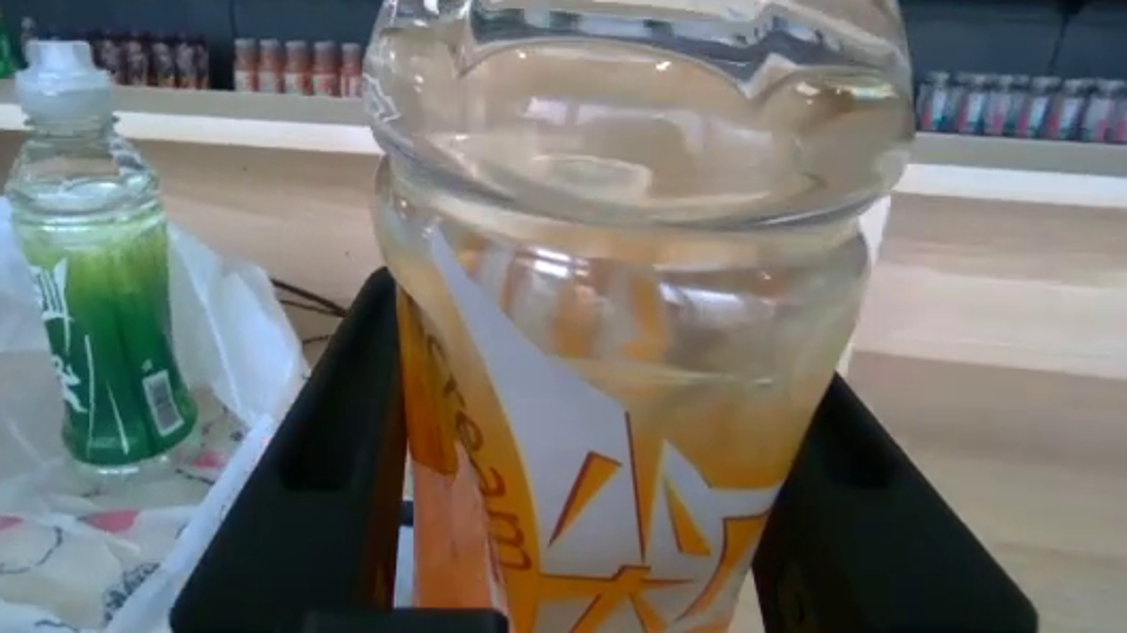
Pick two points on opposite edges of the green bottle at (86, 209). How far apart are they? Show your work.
Actual span ≈ 22.1 cm
Endpoints: (45, 40), (147, 458)
Span in the image = sqrt((147 - 45)^2 + (458 - 40)^2) = 430 px
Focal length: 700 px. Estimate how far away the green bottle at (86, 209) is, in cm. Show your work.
Depth = focal length * actual span / span in the image = 700 * 22.1 / 430 = 36.0 cm
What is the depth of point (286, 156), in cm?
59.1
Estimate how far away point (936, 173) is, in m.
0.417
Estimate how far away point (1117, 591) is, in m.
0.359
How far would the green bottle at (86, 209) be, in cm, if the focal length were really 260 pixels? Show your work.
Depth = focal length * actual span / span in the image = 260 * 22.1 / 430 = 13.4 cm
